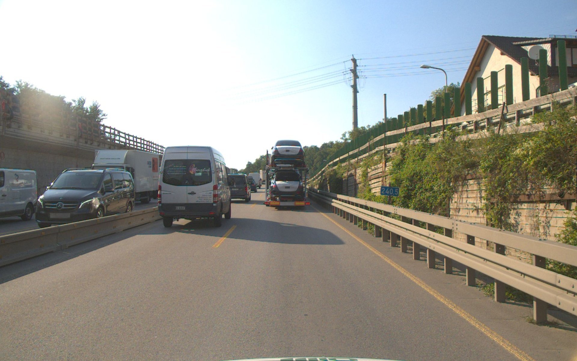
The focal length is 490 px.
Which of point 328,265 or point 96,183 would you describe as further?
point 96,183

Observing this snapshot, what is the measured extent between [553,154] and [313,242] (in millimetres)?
6205

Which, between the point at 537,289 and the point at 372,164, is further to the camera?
the point at 372,164

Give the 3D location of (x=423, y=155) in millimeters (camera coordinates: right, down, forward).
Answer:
(3902, -614, 14487)

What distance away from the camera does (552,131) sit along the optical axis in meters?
7.75

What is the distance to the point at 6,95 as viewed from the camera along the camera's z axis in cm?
2674

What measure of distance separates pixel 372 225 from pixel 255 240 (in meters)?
3.98

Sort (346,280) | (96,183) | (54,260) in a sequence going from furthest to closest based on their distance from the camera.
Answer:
(96,183)
(54,260)
(346,280)

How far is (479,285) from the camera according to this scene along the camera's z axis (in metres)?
7.24

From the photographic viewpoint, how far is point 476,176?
33.7 ft

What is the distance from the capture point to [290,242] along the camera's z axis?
40.5 ft

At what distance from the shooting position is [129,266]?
8.73 m

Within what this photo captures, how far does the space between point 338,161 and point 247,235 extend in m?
20.3

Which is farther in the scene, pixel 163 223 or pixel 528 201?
pixel 163 223

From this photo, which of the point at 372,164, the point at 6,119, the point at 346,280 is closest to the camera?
the point at 346,280

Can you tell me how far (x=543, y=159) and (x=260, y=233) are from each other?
8341 mm

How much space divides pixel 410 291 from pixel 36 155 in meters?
31.7

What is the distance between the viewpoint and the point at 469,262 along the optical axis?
6.83 metres

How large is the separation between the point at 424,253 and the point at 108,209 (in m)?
11.0

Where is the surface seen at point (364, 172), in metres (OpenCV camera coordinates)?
(3.18, -0.21, 21.80)

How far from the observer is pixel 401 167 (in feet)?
52.1

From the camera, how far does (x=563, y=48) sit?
37.4 feet

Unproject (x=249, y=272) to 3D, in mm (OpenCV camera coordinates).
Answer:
(-736, 1524, 8231)
